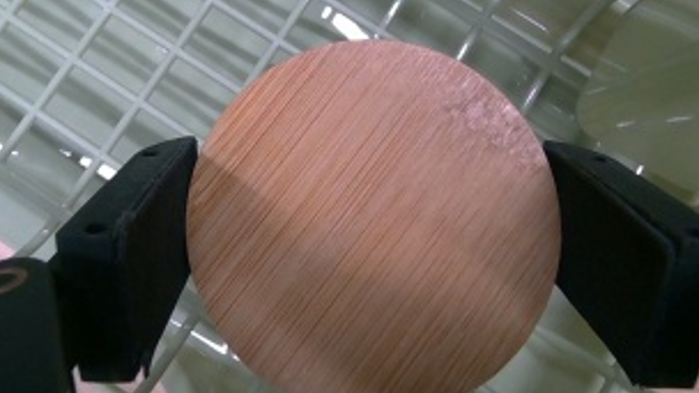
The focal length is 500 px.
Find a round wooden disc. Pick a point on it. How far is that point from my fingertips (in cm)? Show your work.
Where the fingertips would meet: at (362, 164), depth ≈ 11.2 cm
Round wooden disc: at (375, 230), depth ≈ 8.0 cm
Ahead = object depth - fingertip depth = 8.0 - 11.2 = -3.2 cm
Right of the fingertips ≈ 0.0 cm
Down from the fingertips ≈ 0.9 cm
Distance = √(ahead² + right² + down²) = √((-3.2)² + 0.0² + 0.9²) = 3.3 cm
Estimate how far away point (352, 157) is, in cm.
8.2
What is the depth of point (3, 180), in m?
0.204
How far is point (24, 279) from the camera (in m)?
0.063
